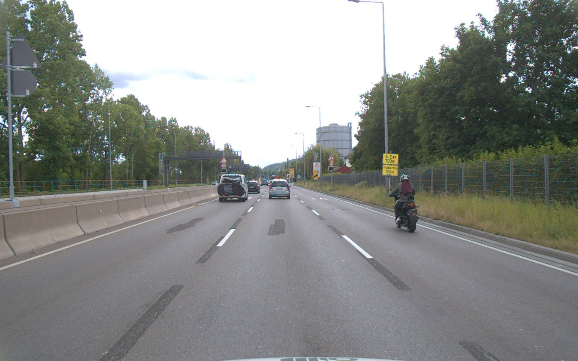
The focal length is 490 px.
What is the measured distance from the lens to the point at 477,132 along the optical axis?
34575 mm

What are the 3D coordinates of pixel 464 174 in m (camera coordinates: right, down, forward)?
(8.33, -0.17, 23.72)

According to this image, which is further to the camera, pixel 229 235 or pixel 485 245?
pixel 229 235

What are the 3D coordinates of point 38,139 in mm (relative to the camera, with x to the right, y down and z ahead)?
(-29348, -4156, 55962)

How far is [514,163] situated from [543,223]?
6757 mm

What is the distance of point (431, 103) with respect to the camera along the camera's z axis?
39.7 meters

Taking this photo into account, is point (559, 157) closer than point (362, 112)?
Yes

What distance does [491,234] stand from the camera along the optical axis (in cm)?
1303

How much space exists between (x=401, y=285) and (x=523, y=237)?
615cm

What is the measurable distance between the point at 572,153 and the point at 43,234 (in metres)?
16.5

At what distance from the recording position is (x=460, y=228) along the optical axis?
50.1 feet

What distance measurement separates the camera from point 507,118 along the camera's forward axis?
3926 centimetres

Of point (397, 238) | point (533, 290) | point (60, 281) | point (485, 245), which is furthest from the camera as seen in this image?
point (397, 238)

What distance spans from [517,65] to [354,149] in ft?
151

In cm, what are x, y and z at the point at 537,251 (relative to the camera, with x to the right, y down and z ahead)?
(531, 153, 1060)

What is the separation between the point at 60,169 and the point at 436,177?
46020mm

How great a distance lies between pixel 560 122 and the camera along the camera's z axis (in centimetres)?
3102

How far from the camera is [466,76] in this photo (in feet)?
121

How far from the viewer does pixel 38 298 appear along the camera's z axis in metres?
6.23

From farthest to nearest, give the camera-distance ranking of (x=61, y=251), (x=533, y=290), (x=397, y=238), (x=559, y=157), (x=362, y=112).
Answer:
(x=362, y=112) → (x=559, y=157) → (x=397, y=238) → (x=61, y=251) → (x=533, y=290)

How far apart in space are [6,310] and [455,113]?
3677 cm

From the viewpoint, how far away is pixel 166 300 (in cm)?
618

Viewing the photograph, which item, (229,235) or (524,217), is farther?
(524,217)
